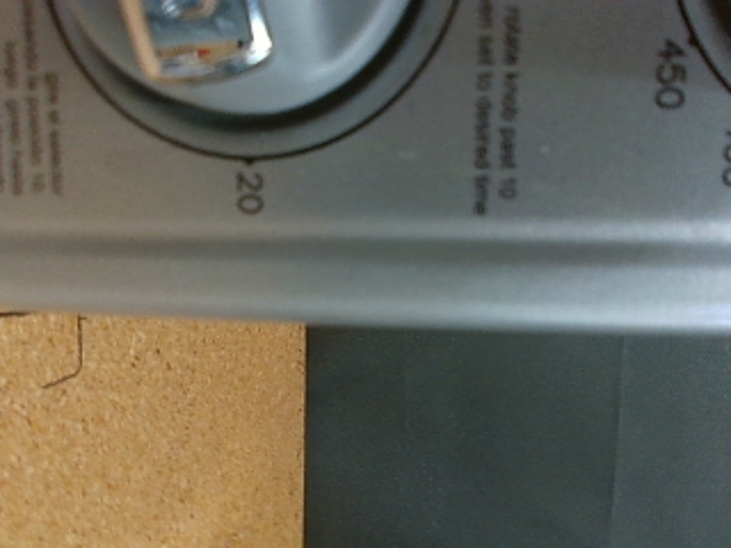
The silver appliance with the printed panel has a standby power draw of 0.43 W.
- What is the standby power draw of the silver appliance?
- The silver appliance's standby power draw is 0.43 W.
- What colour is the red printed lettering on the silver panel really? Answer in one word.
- Black
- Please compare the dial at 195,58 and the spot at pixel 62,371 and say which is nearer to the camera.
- the dial at 195,58
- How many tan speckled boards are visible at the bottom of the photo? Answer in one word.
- One
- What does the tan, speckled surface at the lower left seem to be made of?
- It seems to be made of cork or particle board.
